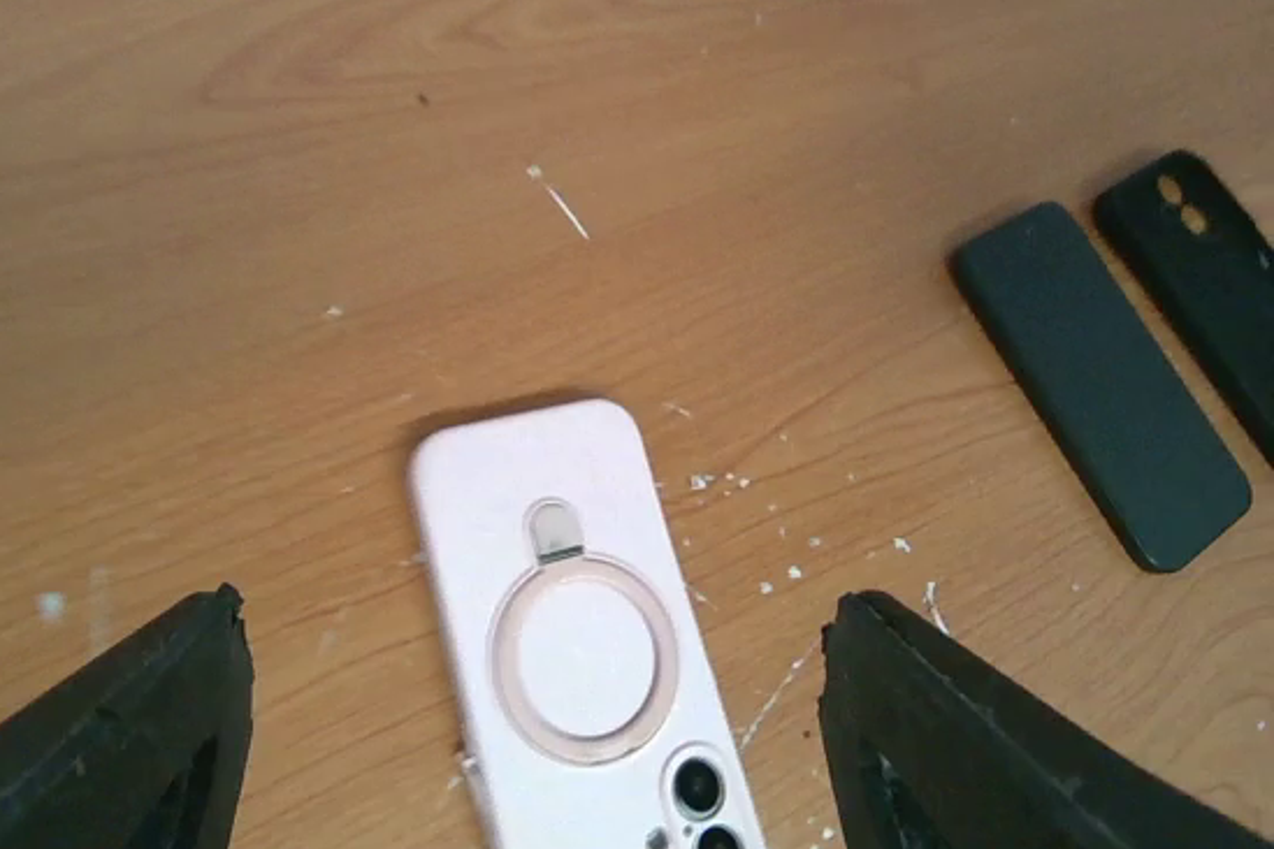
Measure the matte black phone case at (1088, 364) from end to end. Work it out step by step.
Physical size ≈ 14.4 cm
Edge pixels: (998, 227), (1206, 543)
Size in pixels = √((1206 − 998)² + (543 − 227)²) = 378 px
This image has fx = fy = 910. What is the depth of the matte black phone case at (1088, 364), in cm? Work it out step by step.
Depth = focal length × physical size / size in pixels = 910 × 14.4 / 378 = 34.7 cm
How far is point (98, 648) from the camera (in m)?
0.239
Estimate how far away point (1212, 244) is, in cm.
41.1
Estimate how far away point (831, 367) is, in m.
0.336
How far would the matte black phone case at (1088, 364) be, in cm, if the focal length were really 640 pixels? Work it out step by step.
Depth = focal length × physical size / size in pixels = 640 × 14.4 / 378 = 24.4 cm
